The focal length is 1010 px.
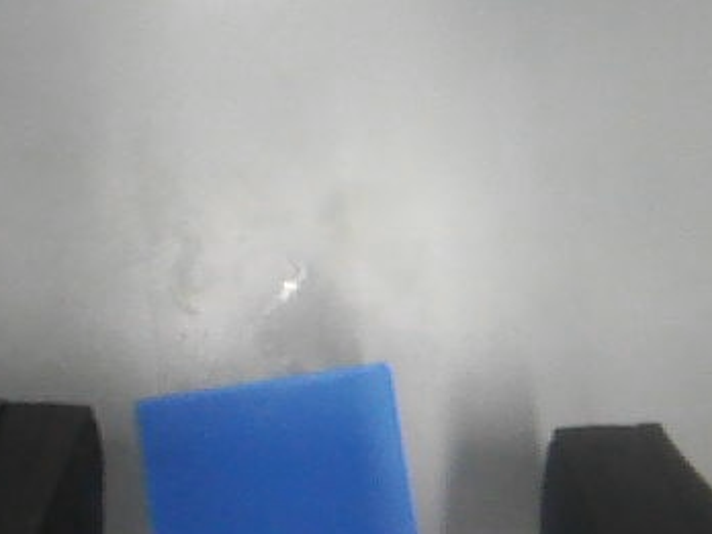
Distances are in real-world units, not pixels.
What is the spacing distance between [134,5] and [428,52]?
0.167 ft

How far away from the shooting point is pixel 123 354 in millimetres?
164

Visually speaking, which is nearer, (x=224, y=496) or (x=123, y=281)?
(x=224, y=496)

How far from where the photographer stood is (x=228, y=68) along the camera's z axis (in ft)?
0.560

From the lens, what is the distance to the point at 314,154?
0.564ft

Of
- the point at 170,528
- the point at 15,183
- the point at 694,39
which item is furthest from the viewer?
the point at 694,39

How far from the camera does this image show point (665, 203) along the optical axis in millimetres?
181

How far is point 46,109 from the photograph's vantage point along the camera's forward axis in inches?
6.53

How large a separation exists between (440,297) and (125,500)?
0.200ft

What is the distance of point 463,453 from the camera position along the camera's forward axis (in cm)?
17.0

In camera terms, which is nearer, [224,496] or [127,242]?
[224,496]

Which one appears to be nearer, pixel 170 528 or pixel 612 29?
pixel 170 528

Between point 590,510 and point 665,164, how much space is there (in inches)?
3.85

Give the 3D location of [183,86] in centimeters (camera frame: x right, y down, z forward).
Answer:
(-2.9, -3.0, 16.9)

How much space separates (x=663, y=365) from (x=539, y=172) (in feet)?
0.129

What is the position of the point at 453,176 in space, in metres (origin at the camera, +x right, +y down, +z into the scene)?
(0.017, -0.016, 0.175)

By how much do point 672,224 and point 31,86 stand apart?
0.367 ft

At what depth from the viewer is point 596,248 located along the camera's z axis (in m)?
0.178

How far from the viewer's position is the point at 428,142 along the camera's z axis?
0.574 ft

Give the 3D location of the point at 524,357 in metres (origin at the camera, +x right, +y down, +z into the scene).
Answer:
(0.028, 0.015, 0.174)

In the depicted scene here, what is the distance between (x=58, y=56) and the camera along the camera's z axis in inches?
6.57

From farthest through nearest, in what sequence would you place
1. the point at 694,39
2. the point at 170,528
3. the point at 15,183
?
the point at 694,39, the point at 15,183, the point at 170,528
